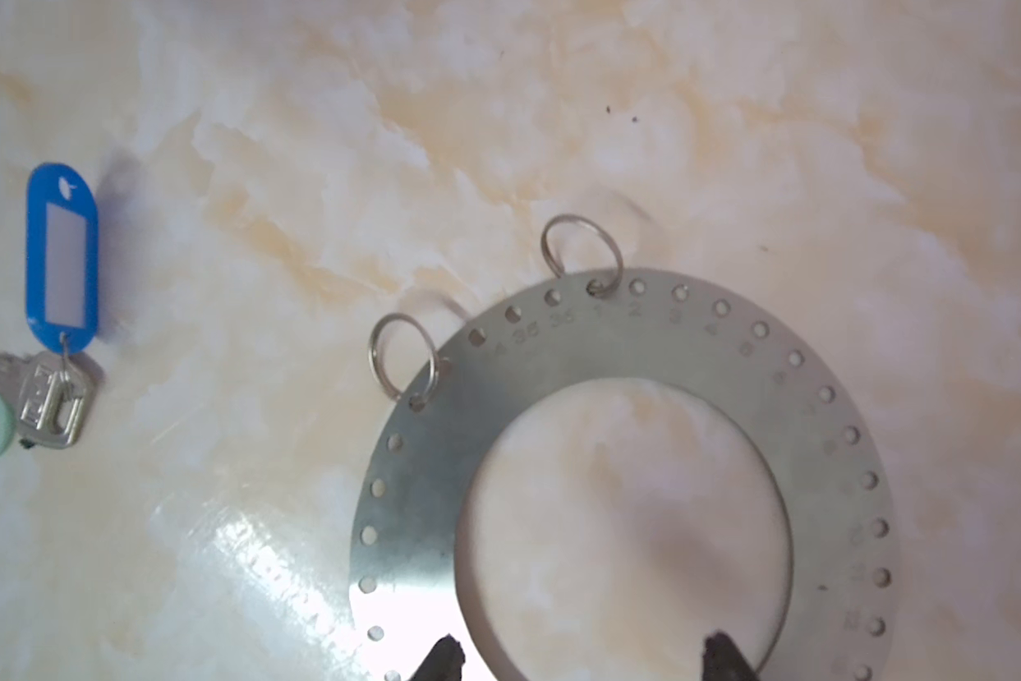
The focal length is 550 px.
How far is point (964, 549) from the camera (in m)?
0.14
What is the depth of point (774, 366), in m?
0.15
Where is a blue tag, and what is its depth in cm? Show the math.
Pixel: (61, 208)
Endpoints: (62, 164), (62, 352)
Span in the image = 352 - 164 = 188 px
True span ≈ 4.8 cm
Distance = focal length · true span / span in the image = 550 · 4.8 / 188 = 14.0 cm
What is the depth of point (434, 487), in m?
0.15
